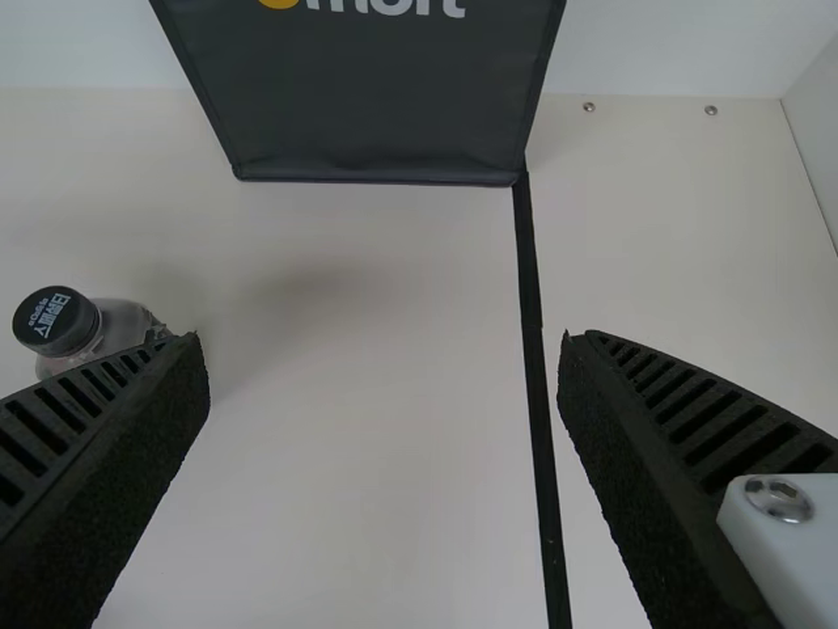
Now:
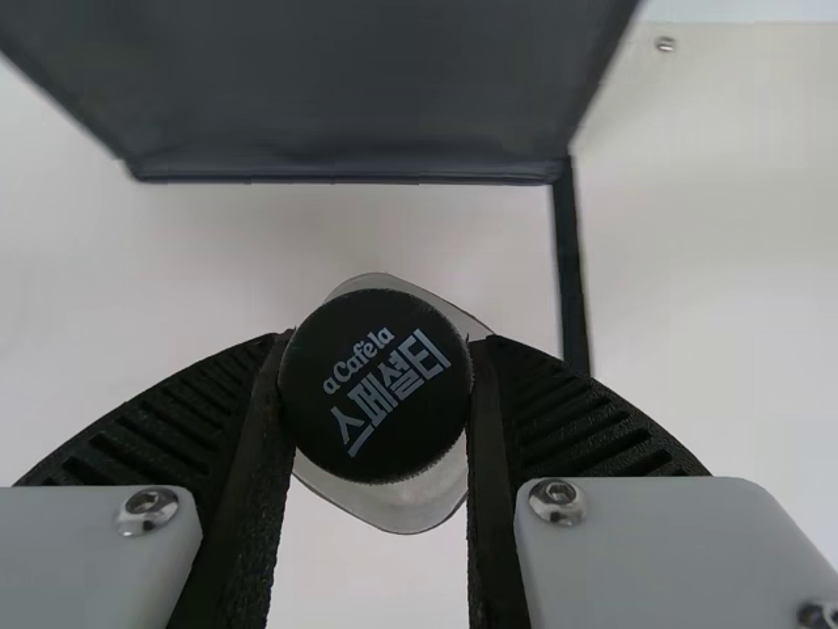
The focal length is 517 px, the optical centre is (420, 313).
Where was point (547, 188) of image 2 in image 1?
[509, 190]
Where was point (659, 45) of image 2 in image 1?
[585, 107]
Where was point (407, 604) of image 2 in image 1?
[412, 440]
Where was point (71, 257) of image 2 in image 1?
[192, 225]
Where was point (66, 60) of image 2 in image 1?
[226, 94]
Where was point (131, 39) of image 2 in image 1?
[267, 82]
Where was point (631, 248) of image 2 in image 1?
[565, 227]
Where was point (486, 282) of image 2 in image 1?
[468, 245]
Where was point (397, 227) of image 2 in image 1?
[409, 211]
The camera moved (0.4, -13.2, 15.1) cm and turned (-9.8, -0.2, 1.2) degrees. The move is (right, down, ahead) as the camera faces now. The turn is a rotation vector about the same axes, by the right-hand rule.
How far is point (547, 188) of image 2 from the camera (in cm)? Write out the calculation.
Match in image 1: (509, 190)
Lens distortion: small
Without the rotation = (509, 190) rotated by (9.8, 0.2, -1.2) degrees = (512, 89)
Parallax in y = 89 - 188 = -99 px
Pixels from centre = 89 - 313 = -224 px
Depth = (focal length × move down - pixels from centre × move ahead) / parallax = (517 × (-13.2) - (-224) × 15.1) / (-99) = (-6824.4 - (-3382.4)) / (-99) = -3442 / (-99) = 34.8 cm
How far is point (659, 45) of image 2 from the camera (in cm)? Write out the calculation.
Match in image 1: (585, 107)
Lens distortion: small
Without the rotation = (585, 107) rotated by (9.8, 0.2, -1.2) degrees = (596, -8)
Parallax in x = 596 - 659 = -63 px
Pixels from centre = 596 - 420 = 176 px
Depth = (focal length × move right - pixels from centre × move ahead) / parallax = (517 × 0.4 - 176 × 15.1) / (-63) = (206.8 - 2657.6) / (-63) = -2450.8 / (-63) = 38.9 cm
